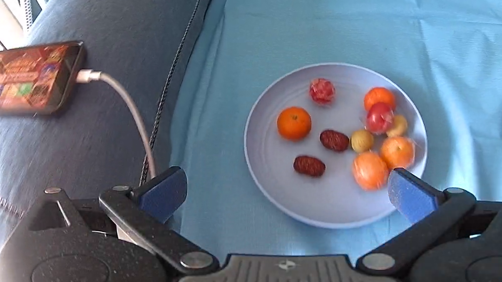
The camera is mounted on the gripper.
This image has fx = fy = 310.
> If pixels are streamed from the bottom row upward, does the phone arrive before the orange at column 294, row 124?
No
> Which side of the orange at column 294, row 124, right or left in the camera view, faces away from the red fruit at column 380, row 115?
Left
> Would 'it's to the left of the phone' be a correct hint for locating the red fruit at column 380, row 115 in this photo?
No
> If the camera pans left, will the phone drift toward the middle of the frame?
Yes
